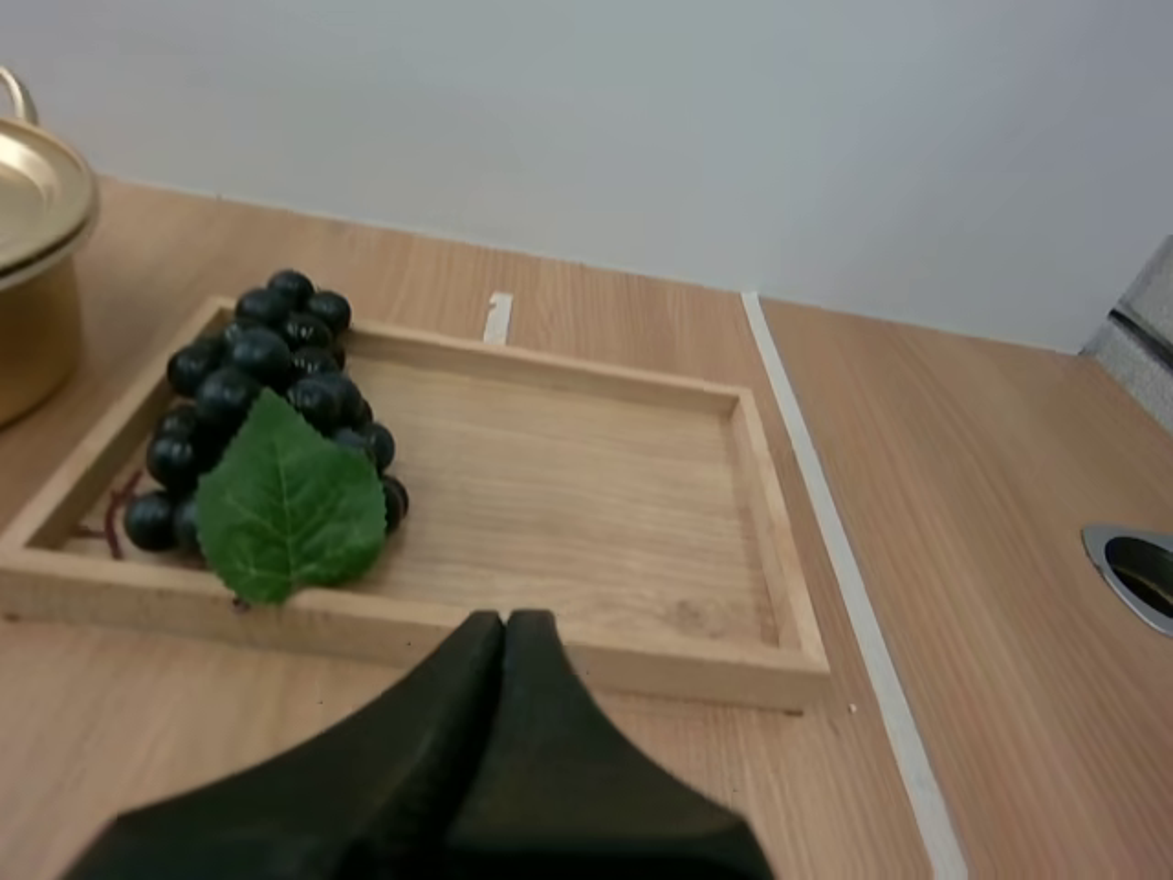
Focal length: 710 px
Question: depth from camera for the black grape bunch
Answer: 28.2 cm.

